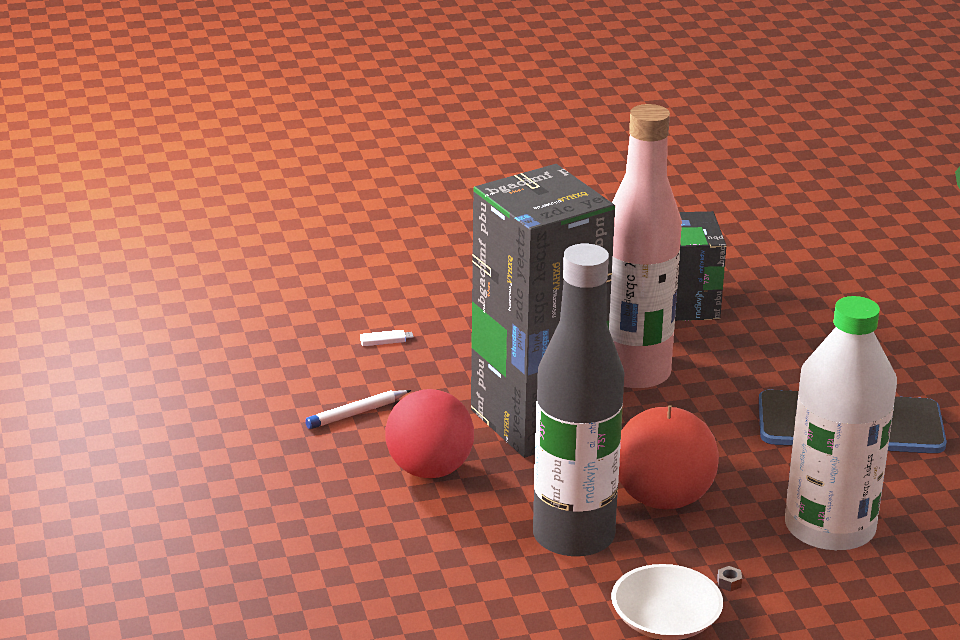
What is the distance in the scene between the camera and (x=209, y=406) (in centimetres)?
162.5

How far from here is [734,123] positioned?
6.809ft

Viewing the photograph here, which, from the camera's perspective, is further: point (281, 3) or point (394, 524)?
point (281, 3)

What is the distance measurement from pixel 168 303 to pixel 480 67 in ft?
1.847

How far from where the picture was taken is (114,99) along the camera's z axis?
2106 millimetres

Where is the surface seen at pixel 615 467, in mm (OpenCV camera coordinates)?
(95, 104, 1445)

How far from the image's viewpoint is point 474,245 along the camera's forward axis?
154.5cm

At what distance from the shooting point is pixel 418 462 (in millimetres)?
1512

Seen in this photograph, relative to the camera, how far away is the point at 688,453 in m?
1.475

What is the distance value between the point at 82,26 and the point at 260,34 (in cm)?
19.9

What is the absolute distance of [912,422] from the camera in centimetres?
160.3

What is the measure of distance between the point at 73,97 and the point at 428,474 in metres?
0.779

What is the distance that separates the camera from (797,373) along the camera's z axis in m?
1.677

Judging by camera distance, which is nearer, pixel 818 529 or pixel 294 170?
pixel 818 529

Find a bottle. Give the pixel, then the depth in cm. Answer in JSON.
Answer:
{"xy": [841, 433], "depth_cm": 142.4}

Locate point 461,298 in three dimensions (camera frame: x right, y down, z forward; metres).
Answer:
(-0.016, -0.019, 1.773)

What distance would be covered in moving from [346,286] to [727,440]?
385 millimetres

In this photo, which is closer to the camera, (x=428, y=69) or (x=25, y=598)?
(x=25, y=598)
